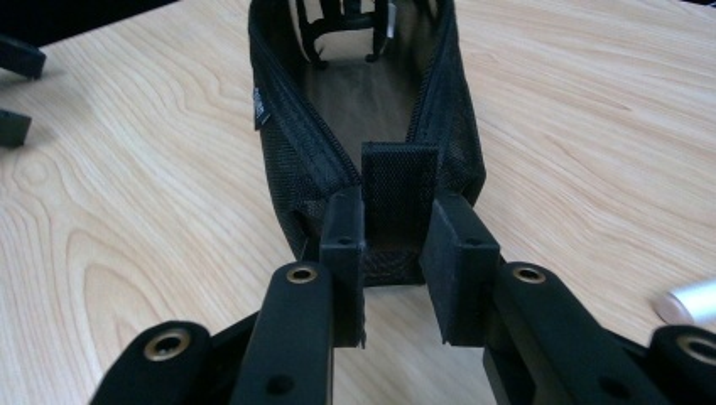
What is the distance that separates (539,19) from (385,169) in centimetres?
31.2

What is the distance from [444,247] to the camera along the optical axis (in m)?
0.081

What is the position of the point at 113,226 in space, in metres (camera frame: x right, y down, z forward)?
(-0.124, 0.013, 0.186)

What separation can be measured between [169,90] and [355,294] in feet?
0.851

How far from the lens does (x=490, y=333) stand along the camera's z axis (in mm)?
76

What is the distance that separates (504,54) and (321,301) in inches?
10.87

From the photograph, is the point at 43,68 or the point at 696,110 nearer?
the point at 696,110

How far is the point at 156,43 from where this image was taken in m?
0.324

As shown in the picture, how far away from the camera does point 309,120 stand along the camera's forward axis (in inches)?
3.91

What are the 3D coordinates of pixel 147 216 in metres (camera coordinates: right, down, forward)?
(-0.108, 0.008, 0.189)

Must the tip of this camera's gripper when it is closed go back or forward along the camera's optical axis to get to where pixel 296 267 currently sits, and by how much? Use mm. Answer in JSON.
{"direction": "back", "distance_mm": 38}

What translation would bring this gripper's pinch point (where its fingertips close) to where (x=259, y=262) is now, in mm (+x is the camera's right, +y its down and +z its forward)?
(-53, 21, 54)

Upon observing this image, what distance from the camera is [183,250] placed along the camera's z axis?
0.173 meters

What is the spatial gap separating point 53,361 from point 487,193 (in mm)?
201

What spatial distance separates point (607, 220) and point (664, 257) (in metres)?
0.026

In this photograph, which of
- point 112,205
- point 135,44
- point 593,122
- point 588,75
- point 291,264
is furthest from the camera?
point 135,44

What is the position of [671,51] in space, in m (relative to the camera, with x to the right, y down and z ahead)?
(0.231, -0.111, 0.268)

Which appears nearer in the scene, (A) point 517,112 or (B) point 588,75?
(A) point 517,112

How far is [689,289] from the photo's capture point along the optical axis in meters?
0.136

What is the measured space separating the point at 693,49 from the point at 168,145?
0.373 m

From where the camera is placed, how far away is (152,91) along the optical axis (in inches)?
10.62

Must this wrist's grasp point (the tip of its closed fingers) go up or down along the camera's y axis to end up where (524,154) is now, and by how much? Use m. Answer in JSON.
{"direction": "up", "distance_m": 0.033}

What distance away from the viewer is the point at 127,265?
169 mm

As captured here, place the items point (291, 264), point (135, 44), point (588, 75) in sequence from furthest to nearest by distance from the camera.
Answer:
point (135, 44)
point (588, 75)
point (291, 264)

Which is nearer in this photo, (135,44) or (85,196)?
(85,196)

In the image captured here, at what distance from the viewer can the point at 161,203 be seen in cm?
19.4

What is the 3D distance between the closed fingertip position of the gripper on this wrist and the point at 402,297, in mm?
51
